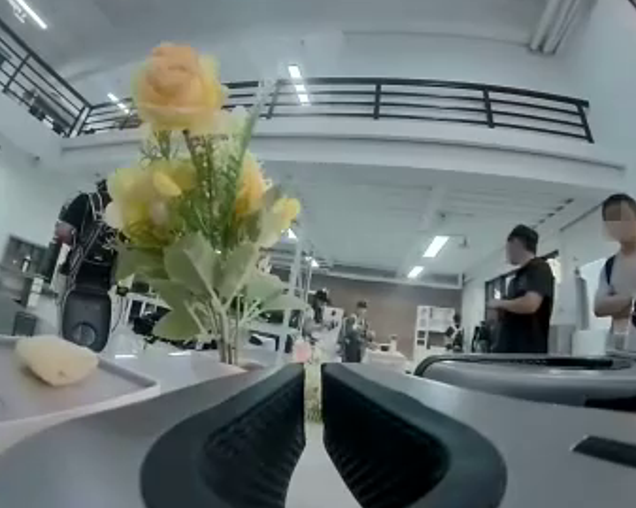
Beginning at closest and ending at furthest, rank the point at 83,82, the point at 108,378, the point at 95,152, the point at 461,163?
1. the point at 108,378
2. the point at 461,163
3. the point at 95,152
4. the point at 83,82

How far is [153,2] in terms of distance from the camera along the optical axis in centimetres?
326.5

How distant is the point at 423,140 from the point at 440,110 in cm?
66.9

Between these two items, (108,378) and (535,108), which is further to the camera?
(535,108)

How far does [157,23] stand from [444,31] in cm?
450.4

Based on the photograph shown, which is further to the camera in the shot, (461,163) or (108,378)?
(461,163)

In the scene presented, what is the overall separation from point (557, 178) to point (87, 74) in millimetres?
7412

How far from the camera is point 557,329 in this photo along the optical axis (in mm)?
2149

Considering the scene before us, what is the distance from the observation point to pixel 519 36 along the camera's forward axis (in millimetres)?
2637

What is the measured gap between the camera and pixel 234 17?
3327 mm

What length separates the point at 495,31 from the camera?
270.1cm

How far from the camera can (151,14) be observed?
136.38 inches

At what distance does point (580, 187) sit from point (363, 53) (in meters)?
2.957

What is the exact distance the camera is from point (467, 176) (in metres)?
2.310

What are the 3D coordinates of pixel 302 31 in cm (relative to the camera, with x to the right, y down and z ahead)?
(-20.3, -301.8, 321.3)

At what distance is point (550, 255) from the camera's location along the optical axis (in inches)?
132.59

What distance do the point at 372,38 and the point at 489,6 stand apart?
1666mm

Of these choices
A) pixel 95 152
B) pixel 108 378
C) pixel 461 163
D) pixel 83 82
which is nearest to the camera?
pixel 108 378

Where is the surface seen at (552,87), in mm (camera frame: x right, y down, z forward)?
(2857, -1950, 2543)

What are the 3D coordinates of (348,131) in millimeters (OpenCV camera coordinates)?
(270, -1086, 2378)

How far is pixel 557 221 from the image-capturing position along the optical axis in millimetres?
2998

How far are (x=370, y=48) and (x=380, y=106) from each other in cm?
128.6
